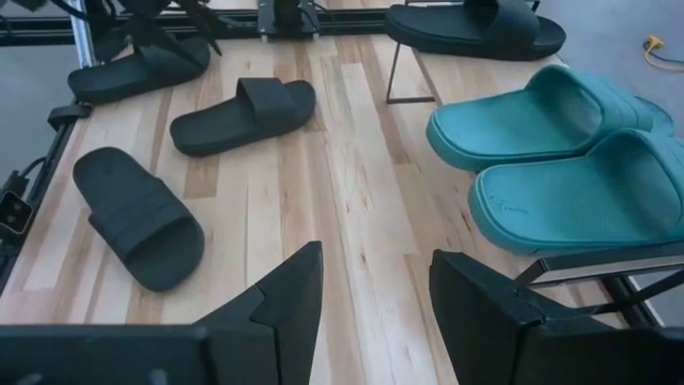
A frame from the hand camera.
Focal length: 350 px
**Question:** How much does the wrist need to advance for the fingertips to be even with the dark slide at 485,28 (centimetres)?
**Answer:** 39.0 cm

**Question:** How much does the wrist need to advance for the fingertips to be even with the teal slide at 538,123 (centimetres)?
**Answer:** 26.2 cm

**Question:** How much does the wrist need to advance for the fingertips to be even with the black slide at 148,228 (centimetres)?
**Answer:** 25.9 cm

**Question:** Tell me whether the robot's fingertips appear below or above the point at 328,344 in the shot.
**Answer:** above

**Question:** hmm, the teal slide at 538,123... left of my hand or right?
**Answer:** right

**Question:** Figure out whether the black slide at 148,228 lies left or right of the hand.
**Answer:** left

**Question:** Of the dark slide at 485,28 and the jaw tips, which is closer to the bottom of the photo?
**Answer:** the jaw tips

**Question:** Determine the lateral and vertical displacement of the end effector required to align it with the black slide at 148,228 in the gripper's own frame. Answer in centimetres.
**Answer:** left by 23.5 cm and down by 12.1 cm

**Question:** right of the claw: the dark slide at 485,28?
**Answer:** yes

